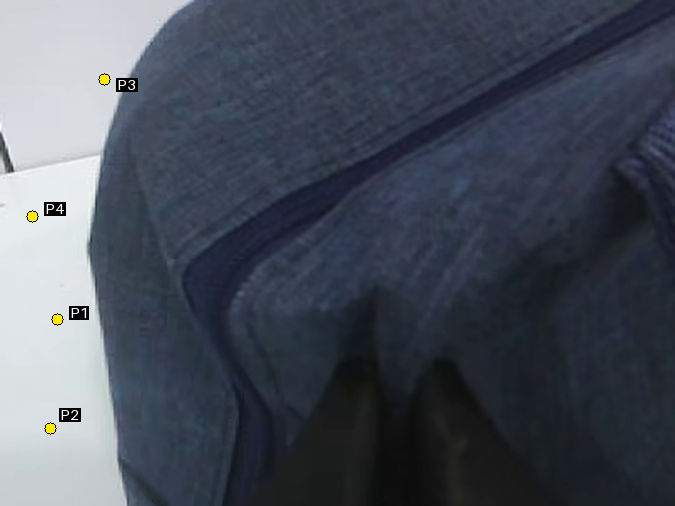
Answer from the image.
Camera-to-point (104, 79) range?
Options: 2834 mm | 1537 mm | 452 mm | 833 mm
452 mm

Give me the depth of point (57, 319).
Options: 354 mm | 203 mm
354 mm

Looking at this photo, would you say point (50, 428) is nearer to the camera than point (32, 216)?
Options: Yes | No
Yes

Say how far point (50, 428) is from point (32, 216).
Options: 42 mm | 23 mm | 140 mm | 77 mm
140 mm

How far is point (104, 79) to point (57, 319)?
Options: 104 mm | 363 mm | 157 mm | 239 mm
157 mm

